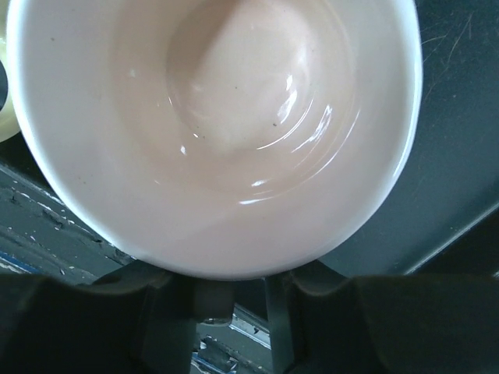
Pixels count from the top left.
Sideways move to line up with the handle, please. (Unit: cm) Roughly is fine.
9 left
